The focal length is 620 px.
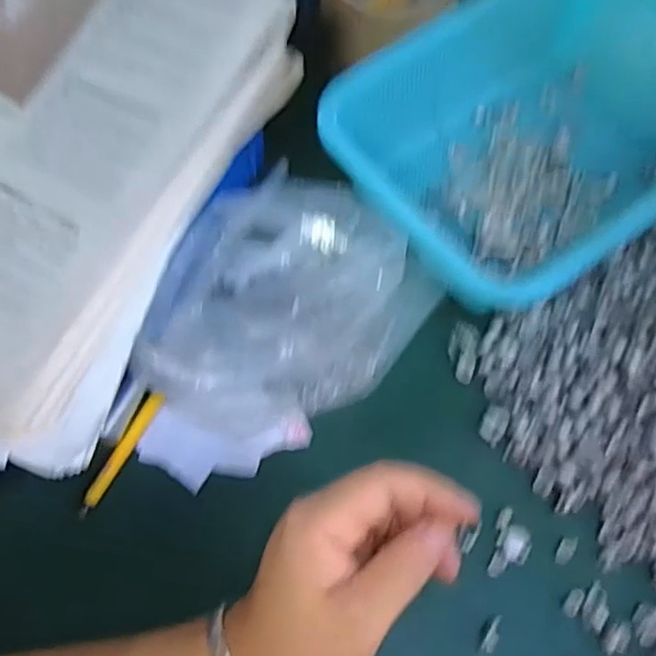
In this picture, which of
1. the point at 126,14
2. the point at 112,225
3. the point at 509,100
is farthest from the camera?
the point at 509,100

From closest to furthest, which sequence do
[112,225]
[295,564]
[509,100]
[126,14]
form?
[295,564] → [112,225] → [126,14] → [509,100]

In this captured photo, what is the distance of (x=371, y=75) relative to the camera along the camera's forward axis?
446mm

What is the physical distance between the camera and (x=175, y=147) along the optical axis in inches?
13.22

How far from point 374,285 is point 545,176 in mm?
175

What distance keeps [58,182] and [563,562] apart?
0.359 meters

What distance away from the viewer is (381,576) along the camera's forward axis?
0.249 metres

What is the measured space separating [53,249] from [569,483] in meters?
0.325

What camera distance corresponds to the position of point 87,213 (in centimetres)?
32.9

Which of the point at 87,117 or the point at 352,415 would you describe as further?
the point at 352,415

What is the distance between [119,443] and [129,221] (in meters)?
0.146

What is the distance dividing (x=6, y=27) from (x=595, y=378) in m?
0.414

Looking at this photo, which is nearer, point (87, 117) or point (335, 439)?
point (87, 117)

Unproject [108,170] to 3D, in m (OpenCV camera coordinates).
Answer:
(-0.120, -0.084, 0.334)

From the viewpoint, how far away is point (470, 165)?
481 mm

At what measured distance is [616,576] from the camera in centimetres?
36.2

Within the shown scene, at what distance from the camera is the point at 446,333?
43.1cm

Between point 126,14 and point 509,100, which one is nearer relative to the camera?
point 126,14

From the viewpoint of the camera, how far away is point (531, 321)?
0.422m

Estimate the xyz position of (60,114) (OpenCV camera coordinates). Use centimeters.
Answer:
(-15.2, -12.0, 35.0)

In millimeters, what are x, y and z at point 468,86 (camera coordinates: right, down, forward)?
(105, -183, 499)

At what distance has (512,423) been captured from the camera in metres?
0.400

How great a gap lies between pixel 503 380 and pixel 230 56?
254 mm
